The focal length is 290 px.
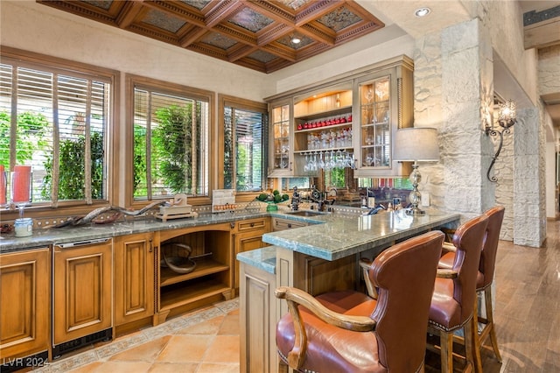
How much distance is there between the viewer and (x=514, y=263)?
179 inches

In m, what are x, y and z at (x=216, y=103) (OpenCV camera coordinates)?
(-0.86, -1.13, 3.98)

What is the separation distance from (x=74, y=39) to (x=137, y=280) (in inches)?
96.2

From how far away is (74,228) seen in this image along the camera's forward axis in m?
2.65

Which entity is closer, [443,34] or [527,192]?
[443,34]

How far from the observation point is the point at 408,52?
10.7ft

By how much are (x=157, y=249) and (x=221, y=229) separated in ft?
2.40

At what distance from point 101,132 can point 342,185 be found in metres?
2.92

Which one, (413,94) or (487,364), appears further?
(413,94)

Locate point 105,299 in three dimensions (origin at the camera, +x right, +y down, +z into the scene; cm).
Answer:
(-149, 96, 249)

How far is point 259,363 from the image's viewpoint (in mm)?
1713

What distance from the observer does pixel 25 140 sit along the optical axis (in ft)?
8.74

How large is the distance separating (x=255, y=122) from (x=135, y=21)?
202cm

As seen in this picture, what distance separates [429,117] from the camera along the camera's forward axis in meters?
2.85

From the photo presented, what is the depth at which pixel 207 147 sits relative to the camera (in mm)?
3889

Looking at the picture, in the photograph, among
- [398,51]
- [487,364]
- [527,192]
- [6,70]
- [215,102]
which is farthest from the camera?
[527,192]

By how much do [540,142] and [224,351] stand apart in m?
6.55

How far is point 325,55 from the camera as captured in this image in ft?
12.7

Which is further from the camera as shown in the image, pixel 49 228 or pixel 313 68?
pixel 313 68

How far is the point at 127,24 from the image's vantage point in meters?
3.00

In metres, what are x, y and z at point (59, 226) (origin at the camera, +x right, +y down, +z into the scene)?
(-2.02, 0.36, 2.68)

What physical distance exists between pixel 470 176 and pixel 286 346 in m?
2.21

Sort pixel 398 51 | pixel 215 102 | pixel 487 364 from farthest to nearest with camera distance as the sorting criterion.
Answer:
pixel 215 102 → pixel 398 51 → pixel 487 364
